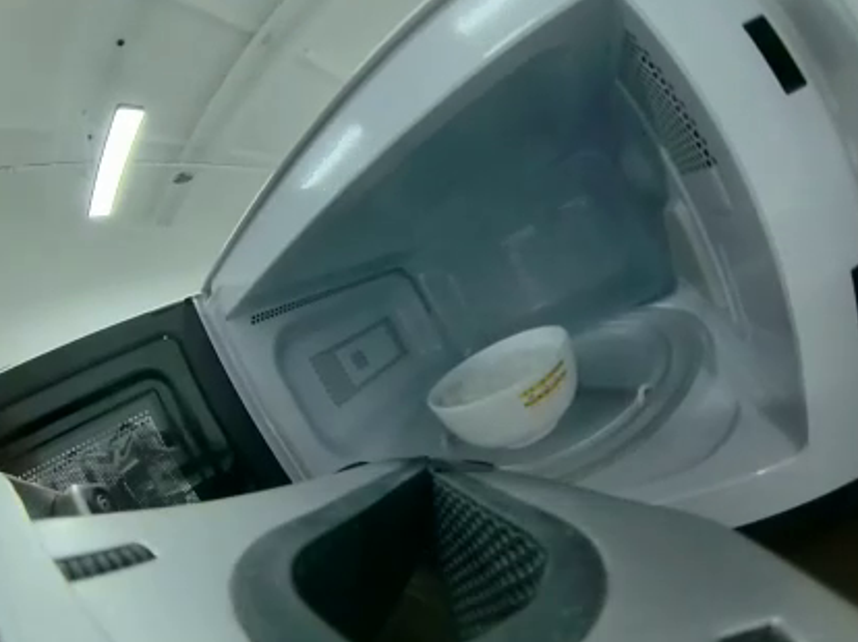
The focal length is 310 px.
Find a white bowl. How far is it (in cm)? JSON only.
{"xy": [510, 392], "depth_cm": 14.8}
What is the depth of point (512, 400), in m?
0.15
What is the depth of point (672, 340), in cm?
18.6
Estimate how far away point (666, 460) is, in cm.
11.2
